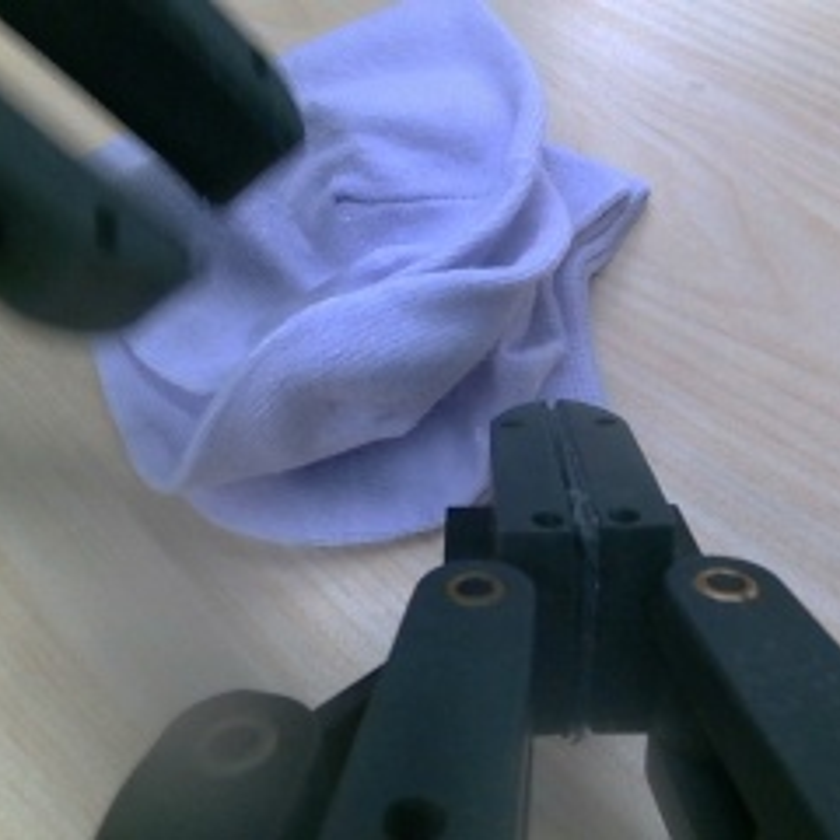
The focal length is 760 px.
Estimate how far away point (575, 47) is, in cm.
18.7
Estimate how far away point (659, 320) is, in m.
0.144
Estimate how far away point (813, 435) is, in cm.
13.0
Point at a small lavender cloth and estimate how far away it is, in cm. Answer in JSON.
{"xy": [376, 320], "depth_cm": 8.6}
